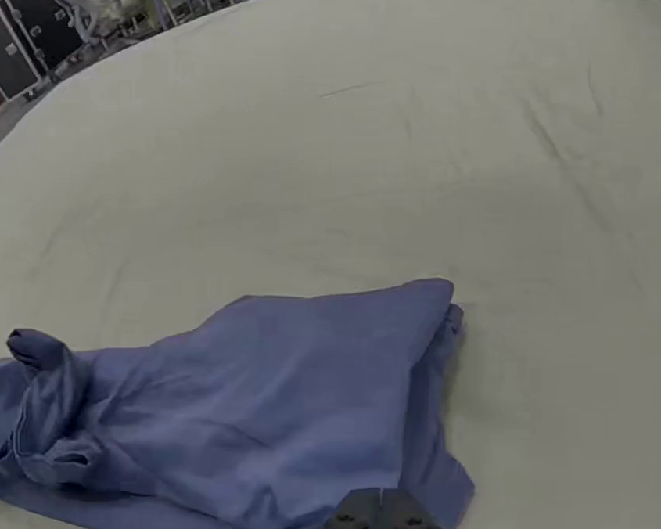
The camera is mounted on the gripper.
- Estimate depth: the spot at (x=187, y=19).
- I'd say 373 cm.
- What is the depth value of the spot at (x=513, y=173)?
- 36 cm or so.
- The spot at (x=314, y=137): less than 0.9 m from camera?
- Yes.
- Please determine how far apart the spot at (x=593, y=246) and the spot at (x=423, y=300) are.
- That's roughly 14 cm.
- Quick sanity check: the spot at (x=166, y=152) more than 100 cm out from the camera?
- No.
